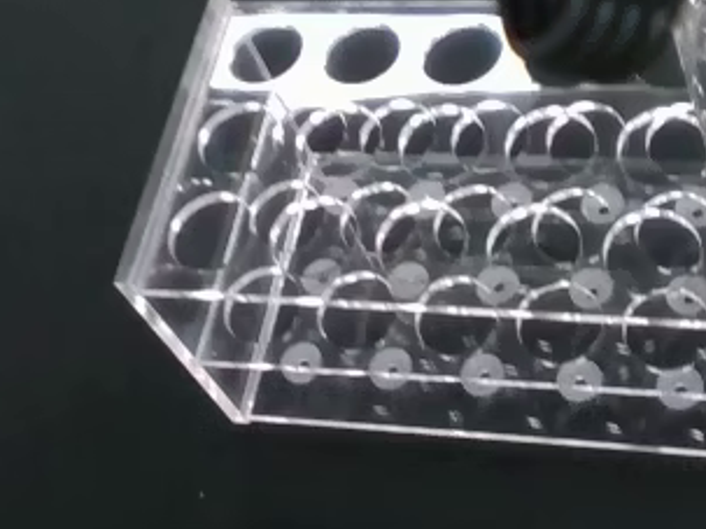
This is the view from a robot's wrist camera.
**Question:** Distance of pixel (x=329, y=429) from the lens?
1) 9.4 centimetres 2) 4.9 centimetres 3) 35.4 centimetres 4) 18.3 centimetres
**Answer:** 3

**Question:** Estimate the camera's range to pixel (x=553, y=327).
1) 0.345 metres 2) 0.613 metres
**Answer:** 1

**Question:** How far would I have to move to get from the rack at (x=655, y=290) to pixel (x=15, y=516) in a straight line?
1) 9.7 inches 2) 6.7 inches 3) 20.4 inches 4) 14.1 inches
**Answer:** 2

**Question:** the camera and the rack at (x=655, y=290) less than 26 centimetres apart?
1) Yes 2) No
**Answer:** 2

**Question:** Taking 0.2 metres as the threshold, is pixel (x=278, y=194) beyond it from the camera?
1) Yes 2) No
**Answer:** 1

